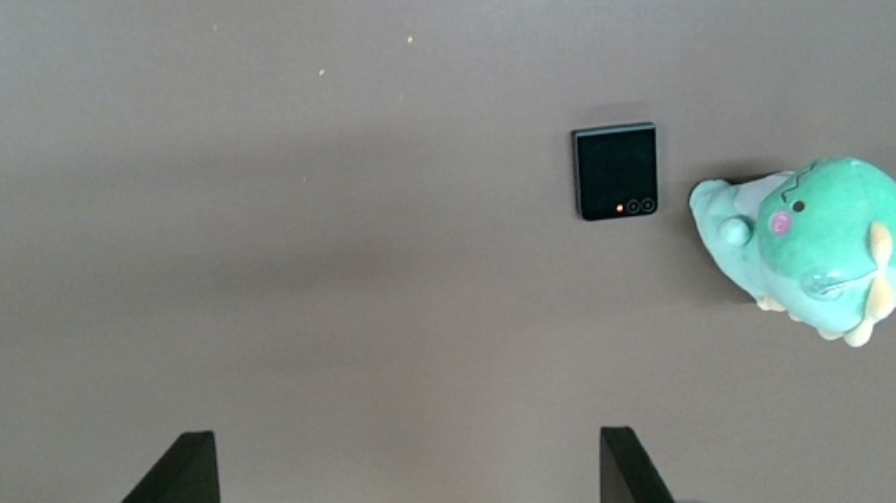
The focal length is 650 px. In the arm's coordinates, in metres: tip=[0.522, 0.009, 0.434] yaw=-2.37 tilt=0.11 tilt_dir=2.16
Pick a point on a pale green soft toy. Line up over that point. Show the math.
Pale green soft toy: pixel (823, 240)
Going straight down, the gripper lands at: (444, 165)
Offset right in the picture: about 0.257 m
Offset up in the picture: about -0.027 m
Picture right, in the arm's axes = (cos(yaw), sin(yaw)) = (cos(-2.37), sin(-2.37)) = (-0.717, -0.697)
Picture up, in the arm's axes = (-sin(yaw), cos(yaw)) = (0.697, -0.717)
Move = offset right * picture right + offset up * picture up = 0.257 * (-0.717, -0.697) + (-0.027) * (0.697, -0.717) = (-0.203, -0.160) m
Goal = tip + move = (0.522, 0.009) + (-0.203, -0.160) = (0.319, -0.151) m
Distance to move = sqrt((-0.203)^2 + (-0.160)^2) = 0.258 m
Lined up already (within 0.02 m)? 0.258 >= 0.02, so no
